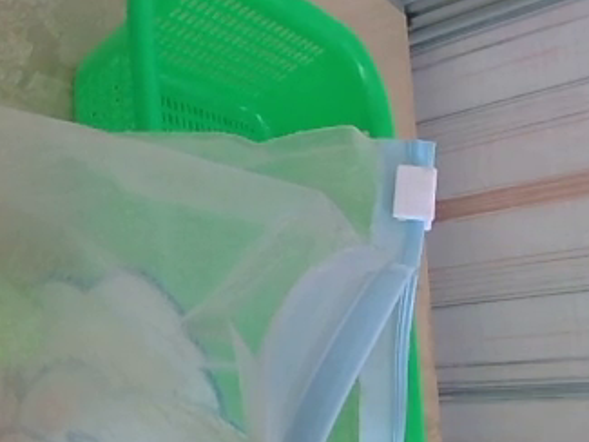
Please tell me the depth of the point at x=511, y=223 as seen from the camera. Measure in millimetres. 838 mm
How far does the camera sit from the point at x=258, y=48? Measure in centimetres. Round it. 49 cm
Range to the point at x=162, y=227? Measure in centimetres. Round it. 32 cm
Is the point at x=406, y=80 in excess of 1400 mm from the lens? No
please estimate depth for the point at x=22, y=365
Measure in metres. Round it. 0.31 m
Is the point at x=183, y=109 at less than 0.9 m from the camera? Yes
